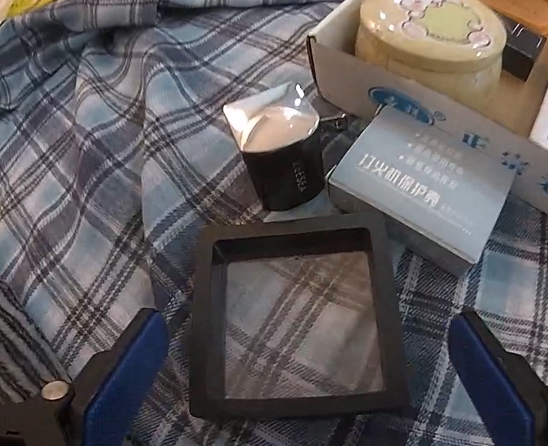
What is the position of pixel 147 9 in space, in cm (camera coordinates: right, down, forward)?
(-9.0, -14.5, 21.7)

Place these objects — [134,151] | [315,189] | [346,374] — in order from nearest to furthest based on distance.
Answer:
1. [346,374]
2. [315,189]
3. [134,151]

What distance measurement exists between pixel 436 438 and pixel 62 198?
21.1 centimetres

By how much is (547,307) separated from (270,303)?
0.11m

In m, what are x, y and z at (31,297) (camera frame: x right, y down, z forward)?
(-0.123, 0.038, 0.157)

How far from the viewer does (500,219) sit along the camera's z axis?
0.454ft

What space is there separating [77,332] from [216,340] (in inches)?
2.79

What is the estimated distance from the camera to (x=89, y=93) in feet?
0.68

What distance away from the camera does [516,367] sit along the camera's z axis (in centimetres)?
7.2

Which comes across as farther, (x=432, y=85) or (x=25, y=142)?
(x=25, y=142)

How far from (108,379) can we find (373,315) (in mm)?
92

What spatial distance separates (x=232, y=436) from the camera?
11.5 centimetres

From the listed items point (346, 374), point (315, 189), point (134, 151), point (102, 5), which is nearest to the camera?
point (346, 374)

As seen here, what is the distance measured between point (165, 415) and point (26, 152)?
0.20 m

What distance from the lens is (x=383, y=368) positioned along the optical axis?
4.30 inches

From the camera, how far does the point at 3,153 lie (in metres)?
0.22

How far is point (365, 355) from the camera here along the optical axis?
124 millimetres

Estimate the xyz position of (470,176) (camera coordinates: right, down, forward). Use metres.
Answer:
(0.074, -0.017, 0.128)

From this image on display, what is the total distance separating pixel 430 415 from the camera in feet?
0.36

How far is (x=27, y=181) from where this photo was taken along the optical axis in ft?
0.65

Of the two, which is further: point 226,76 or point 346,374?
point 226,76

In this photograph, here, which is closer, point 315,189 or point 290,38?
point 315,189

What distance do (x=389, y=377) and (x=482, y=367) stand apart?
0.03 m
